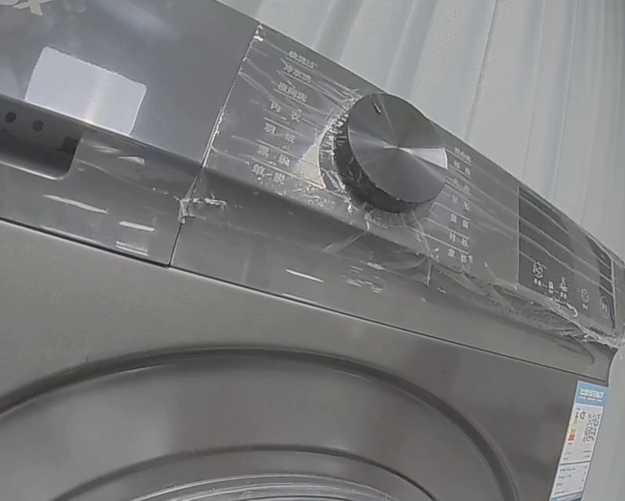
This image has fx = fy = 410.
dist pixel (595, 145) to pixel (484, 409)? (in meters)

1.487 meters

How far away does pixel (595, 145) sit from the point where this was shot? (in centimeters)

126.5 centimeters

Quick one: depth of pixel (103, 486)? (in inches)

5.9 inches

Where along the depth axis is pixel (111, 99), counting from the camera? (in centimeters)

14.8 centimeters

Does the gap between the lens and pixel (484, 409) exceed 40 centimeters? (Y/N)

N

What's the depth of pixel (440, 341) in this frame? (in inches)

8.2 inches

